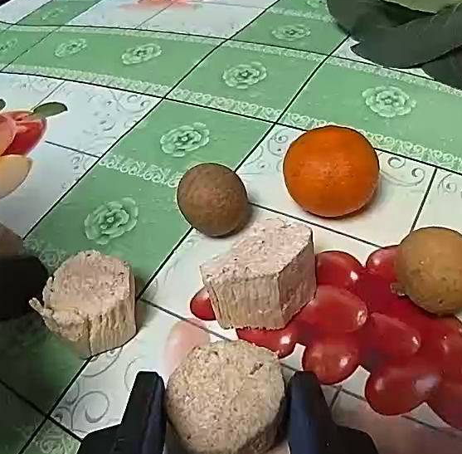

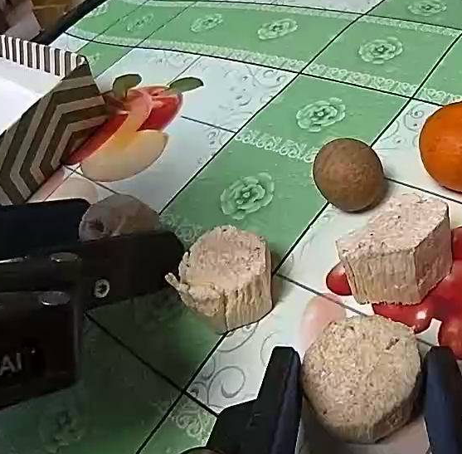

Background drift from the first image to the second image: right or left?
right
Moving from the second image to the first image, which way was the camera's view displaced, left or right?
right
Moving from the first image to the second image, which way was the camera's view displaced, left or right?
left
